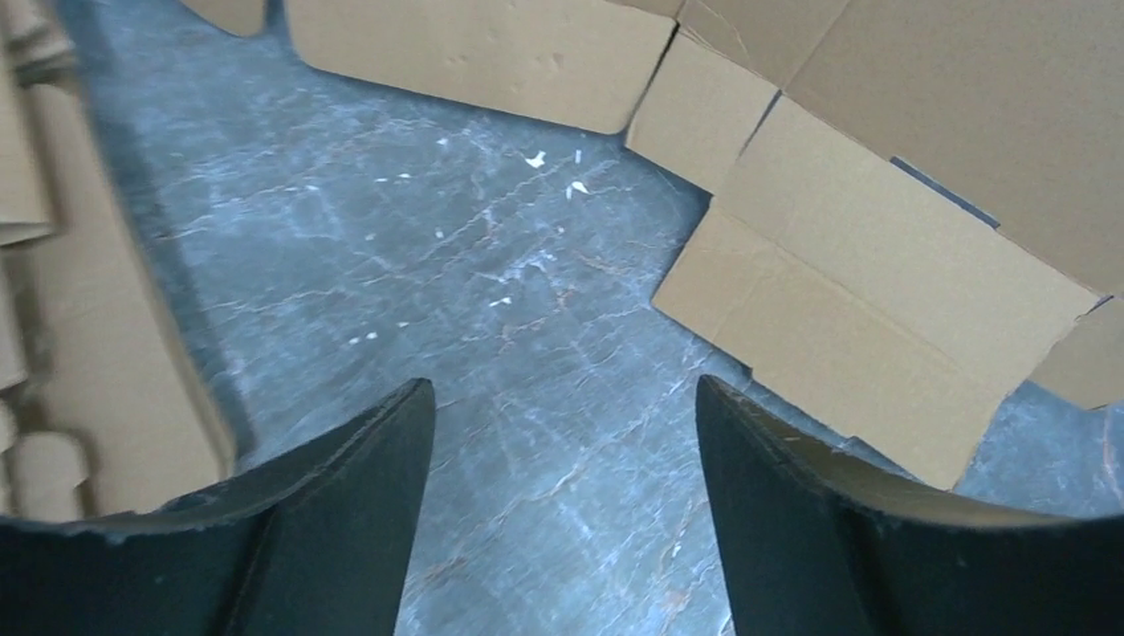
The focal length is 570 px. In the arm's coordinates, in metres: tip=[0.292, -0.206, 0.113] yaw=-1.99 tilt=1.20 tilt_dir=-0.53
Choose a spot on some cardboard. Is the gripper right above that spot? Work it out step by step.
Cardboard: at (704, 102)
Going straight down, the gripper lands at: (500, 434)
Offset right in the picture: about 0.088 m
Offset up in the picture: about 0.156 m
Picture right, in the arm's axes = (cos(yaw), sin(yaw)) = (cos(-1.99), sin(-1.99)) = (-0.407, -0.913)
Picture up, in the arm's axes = (-sin(yaw), cos(yaw)) = (0.913, -0.407)
Move = offset right * picture right + offset up * picture up = 0.088 * (-0.407, -0.913) + 0.156 * (0.913, -0.407) = (0.107, -0.144) m
Goal = tip + move = (0.292, -0.206) + (0.107, -0.144) = (0.399, -0.350) m
Length of the move = sqrt(0.107^2 + (-0.144)^2) = 0.179 m
Lined up (within 0.02 m)? 0.179 >= 0.02, so no
